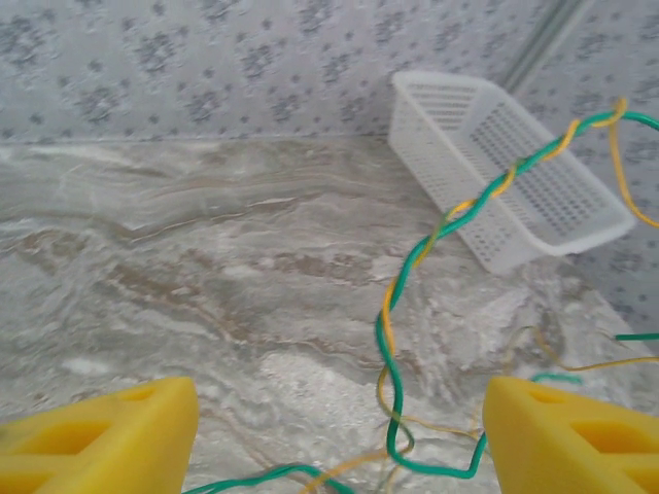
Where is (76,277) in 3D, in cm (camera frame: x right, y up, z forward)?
(-22.4, -2.6, 34.8)

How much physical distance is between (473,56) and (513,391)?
0.70 meters

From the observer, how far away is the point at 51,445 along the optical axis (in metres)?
0.07

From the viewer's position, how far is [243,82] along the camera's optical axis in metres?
0.50

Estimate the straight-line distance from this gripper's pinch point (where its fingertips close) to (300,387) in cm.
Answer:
28.3

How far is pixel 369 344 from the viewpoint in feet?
1.36

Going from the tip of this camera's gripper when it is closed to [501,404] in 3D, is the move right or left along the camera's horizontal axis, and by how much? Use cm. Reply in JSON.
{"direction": "right", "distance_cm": 3.4}

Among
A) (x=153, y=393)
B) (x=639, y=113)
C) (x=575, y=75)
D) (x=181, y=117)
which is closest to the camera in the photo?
(x=153, y=393)

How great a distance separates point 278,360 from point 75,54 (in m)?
0.35

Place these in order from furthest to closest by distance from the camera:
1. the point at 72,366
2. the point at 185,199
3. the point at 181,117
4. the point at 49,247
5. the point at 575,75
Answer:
the point at 575,75
the point at 181,117
the point at 185,199
the point at 49,247
the point at 72,366

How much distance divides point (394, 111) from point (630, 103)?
358mm

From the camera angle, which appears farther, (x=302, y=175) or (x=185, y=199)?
(x=302, y=175)

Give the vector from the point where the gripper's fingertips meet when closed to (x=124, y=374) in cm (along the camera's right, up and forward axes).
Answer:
(-16.7, -6.4, 22.2)

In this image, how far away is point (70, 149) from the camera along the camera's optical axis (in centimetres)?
42.8

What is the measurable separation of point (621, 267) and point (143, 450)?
767 millimetres

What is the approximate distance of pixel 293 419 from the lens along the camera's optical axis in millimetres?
340

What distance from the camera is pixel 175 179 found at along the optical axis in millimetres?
455

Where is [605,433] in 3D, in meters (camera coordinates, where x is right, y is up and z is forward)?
(0.048, -0.033, 0.070)

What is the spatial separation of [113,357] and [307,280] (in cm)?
19.4

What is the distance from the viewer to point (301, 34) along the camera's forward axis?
48.3 centimetres

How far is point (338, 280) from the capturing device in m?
0.45

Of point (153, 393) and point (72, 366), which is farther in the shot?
point (72, 366)

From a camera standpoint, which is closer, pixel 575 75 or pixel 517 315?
pixel 517 315

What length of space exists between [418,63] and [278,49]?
0.24 meters

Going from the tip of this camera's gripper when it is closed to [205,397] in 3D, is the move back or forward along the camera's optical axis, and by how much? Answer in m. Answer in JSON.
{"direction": "forward", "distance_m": 0.233}

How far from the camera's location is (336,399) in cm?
36.4

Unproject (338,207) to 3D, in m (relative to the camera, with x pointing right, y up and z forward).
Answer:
(0.005, 0.052, 0.526)
